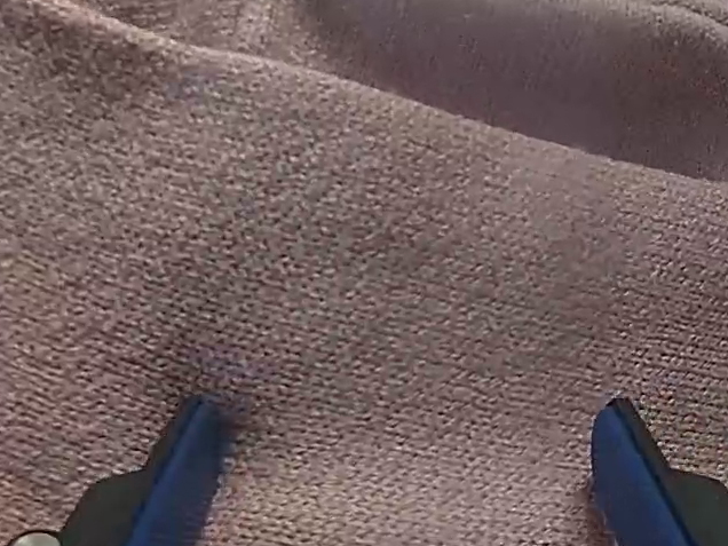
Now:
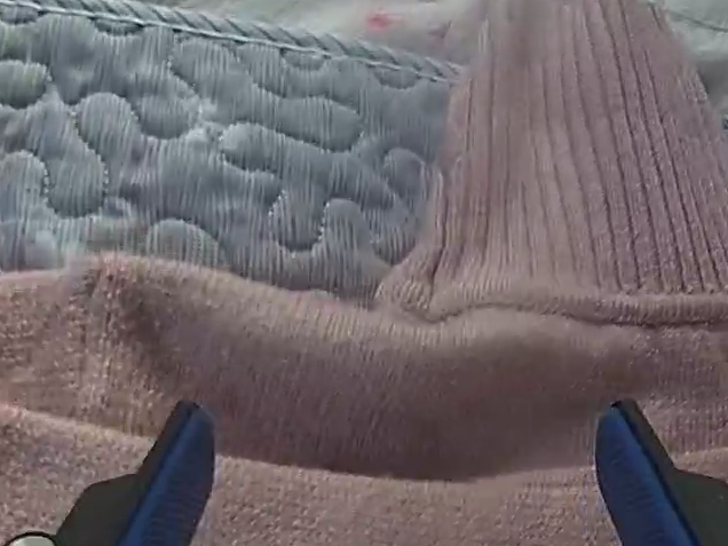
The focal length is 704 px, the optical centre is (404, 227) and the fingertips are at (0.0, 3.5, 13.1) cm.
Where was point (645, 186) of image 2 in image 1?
out of view
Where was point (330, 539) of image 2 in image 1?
[526, 200]
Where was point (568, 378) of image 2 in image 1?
out of view
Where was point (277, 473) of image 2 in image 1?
[464, 123]
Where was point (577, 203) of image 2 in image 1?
out of view
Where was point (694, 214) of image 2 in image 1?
out of view
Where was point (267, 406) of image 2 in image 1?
[445, 67]
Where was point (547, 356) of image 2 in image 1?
[726, 62]
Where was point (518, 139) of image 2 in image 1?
out of view
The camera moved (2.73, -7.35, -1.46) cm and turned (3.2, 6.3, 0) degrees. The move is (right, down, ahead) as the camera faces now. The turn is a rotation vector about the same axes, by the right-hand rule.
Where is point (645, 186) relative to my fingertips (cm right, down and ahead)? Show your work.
In image 1: out of view, so can't triangulate
Depth ≈ 24.8 cm
Right of the camera ≈ 8.9 cm
Down from the camera ≈ -1.5 cm
From the fingertips = (right, down, depth) - fingertips = (8.9, -1.5, 24.8) - (0.0, 3.5, 13.1) = (8.9, -5.0, 11.7) cm
Between the fingers? no
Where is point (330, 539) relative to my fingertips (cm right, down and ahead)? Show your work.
In image 1: (526, 200)
Lens distortion: too large to triangulate
Depth ≈ 16.0 cm
Right of the camera ≈ -1.8 cm
Down from the camera ≈ 7.6 cm
From the fingertips = (right, down, depth) - fingertips = (-1.8, 7.6, 16.0) - (0.0, 3.5, 13.1) = (-1.8, 4.1, 2.9) cm
Between the fingers? no
